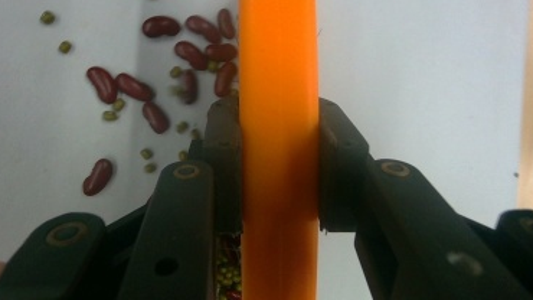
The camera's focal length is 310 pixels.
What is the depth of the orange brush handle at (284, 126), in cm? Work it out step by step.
Physical size: about 1.8 cm
Edges: (241, 126), (317, 126)
Apparent size = 317 - 241 = 76 px
Depth = focal length * physical size / apparent size = 310 * 1.8 / 76 = 7.3 cm
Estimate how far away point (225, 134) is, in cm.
7.2
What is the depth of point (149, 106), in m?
0.136
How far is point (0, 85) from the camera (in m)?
0.115
